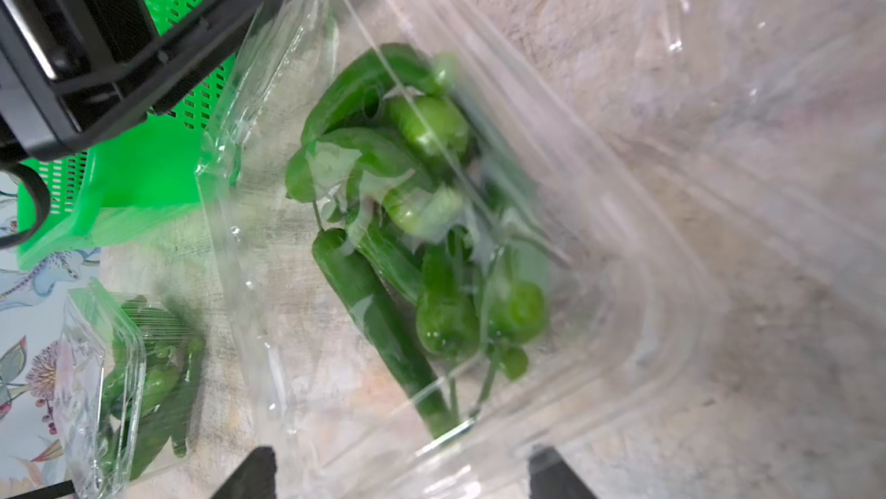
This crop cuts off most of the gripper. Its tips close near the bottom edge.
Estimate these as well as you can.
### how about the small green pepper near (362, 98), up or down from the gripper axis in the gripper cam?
Up

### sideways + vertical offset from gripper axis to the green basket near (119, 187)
Left 18.8 centimetres, up 1.0 centimetres

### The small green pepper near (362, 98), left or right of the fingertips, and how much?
Left 1.6 centimetres

